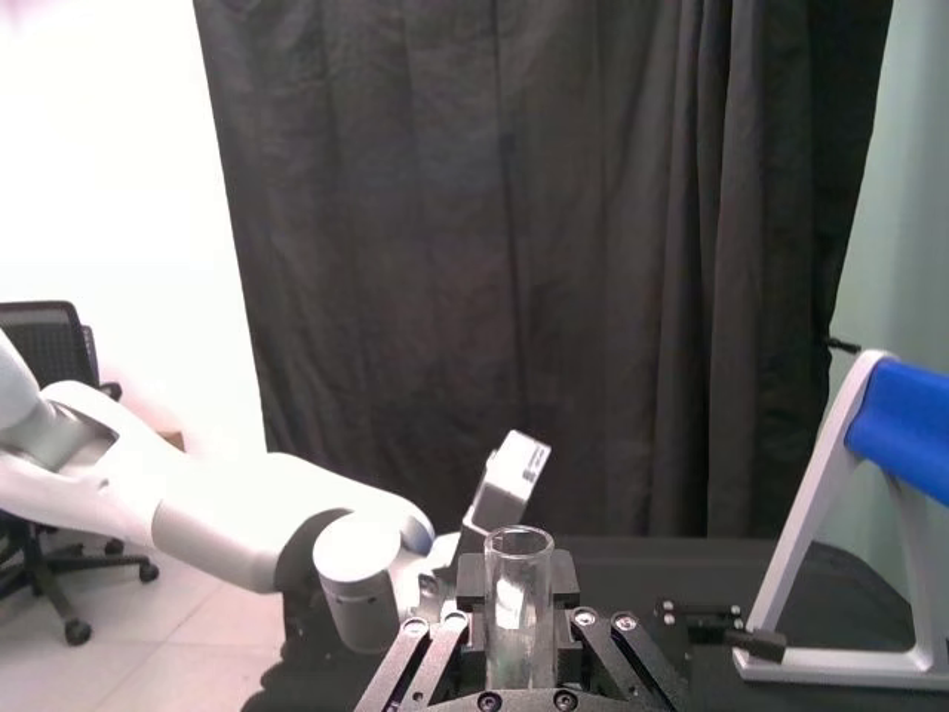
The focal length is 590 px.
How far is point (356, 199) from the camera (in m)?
1.278
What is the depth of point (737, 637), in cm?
35.1
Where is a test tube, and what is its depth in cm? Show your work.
Position in the image: (519, 594)
Endpoints: (485, 608), (552, 606)
Size in the image = sqrt((552 - 485)^2 + (608 - 606)^2) = 67 px
True size ≈ 1.7 cm
Depth = focal length * true size / size in the image = 590 * 1.7 / 67 = 15.0 cm
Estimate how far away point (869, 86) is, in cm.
92.9
